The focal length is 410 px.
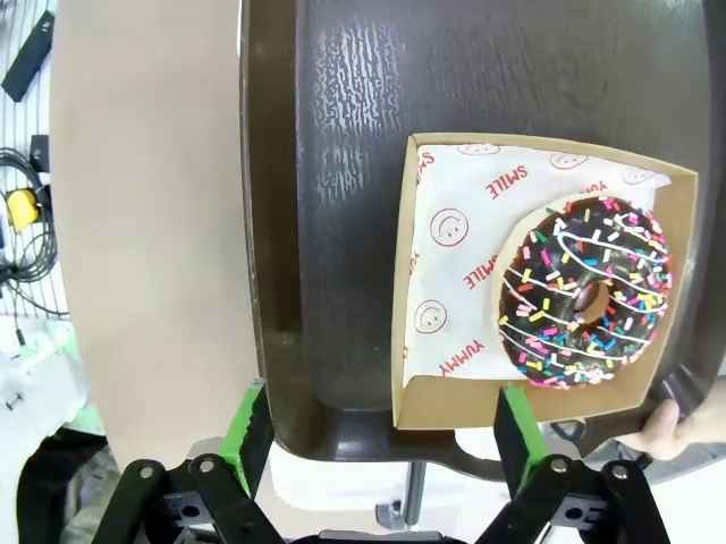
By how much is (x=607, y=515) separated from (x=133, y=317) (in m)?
0.477

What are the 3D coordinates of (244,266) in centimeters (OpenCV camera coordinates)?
(-12.3, -1.5, 41.1)

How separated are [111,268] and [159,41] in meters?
0.251

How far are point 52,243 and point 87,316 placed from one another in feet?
0.722

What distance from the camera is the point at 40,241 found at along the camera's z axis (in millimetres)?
521

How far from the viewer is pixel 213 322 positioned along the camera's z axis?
42.8 cm

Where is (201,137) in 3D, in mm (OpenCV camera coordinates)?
(-160, -141, 365)

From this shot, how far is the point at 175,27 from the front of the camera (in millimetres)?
326

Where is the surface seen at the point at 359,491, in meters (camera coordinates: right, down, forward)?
(-0.007, 0.277, 0.495)

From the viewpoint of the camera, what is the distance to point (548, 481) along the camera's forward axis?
0.081 meters

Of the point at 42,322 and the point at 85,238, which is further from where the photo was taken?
the point at 42,322

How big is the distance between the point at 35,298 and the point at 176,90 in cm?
49.4

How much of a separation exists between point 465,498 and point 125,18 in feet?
2.386

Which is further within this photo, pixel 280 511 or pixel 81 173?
pixel 280 511

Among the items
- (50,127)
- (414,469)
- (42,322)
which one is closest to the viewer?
(414,469)

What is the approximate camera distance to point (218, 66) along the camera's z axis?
34.3cm

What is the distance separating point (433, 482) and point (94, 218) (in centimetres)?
53.1

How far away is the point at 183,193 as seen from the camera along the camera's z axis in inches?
15.04

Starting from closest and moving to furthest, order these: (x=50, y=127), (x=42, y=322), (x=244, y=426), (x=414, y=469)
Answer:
1. (x=244, y=426)
2. (x=414, y=469)
3. (x=50, y=127)
4. (x=42, y=322)

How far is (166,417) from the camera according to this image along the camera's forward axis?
0.469 metres

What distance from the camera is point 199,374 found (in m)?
0.449

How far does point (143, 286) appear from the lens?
1.351ft
